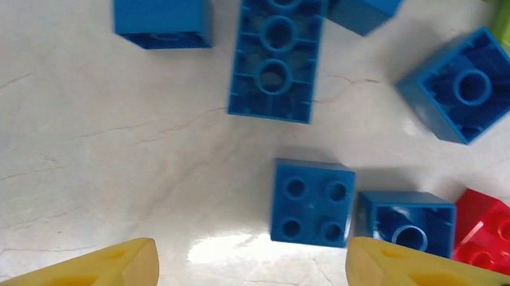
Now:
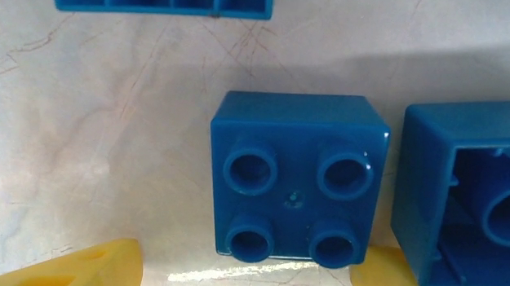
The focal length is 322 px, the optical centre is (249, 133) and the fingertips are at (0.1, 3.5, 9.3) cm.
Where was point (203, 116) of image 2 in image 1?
[259, 170]
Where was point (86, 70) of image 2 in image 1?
[202, 141]
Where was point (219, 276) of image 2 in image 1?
[254, 279]
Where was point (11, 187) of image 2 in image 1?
[133, 210]
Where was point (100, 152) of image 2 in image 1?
[197, 188]
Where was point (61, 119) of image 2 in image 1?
[179, 167]
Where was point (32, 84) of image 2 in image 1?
[169, 146]
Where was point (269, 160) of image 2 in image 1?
[305, 183]
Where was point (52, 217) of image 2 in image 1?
[154, 231]
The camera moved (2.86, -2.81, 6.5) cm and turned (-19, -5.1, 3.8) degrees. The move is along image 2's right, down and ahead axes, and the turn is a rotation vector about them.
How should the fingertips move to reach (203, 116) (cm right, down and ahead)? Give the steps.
Match in image 1: (259, 170)
Lens distortion: small
With the camera's turn undone = (259, 170) rotated by (19, 5.1, -3.8) degrees = (287, 60)
Parallax in x = 287 - 203 = 84 px
Pixels from centre = 287 - 249 = 38 px
Depth = (focal length · move right - pixels from centre · move ahead) / parallax = (322 · 2.86 - 38 · 6.5) / 84 = (920.92 - 247) / 84 = 673.92 / 84 = 8.0 cm
Right of the camera = (x - centre x) · depth / focal length = (203 - 249) · 8.0 / 322 = -1.1 cm
Down from the camera = (y - centre y) · depth / focal length = (116 - 133) · 8.0 / 322 = -0.4 cm
From the fingertips = (right, down, depth) - fingertips = (-1.1, -0.4, 8.0) - (0.1, 3.5, 9.3) = (-1.2, -3.9, -1.3) cm
Is that point where the fingertips would close? no
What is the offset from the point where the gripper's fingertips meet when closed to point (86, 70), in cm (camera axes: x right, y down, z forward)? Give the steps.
Match in image 1: (202, 141)
Lens distortion: small
With the camera's turn undone = (202, 141) rotated by (19, 5.1, -3.8) degrees = (227, 34)
Parallax in x = 227 - 86 = 141 px
Pixels from centre = 227 - 249 = -22 px
Depth = (focal length · move right - pixels from centre · move ahead) / parallax = (322 · 2.86 - (-22) · 6.5) / 141 = (920.92 - (-143)) / 141 = 1063.92 / 141 = 7.5 cm
Right of the camera = (x - centre x) · depth / focal length = (86 - 249) · 7.5 / 322 = -3.8 cm
Down from the camera = (y - centre y) · depth / focal length = (70 - 133) · 7.5 / 322 = -1.5 cm
From the fingertips = (right, down, depth) - fingertips = (-3.8, -1.5, 7.5) - (0.1, 3.5, 9.3) = (-3.9, -5.0, -1.8) cm
Is that point where the fingertips would close? no
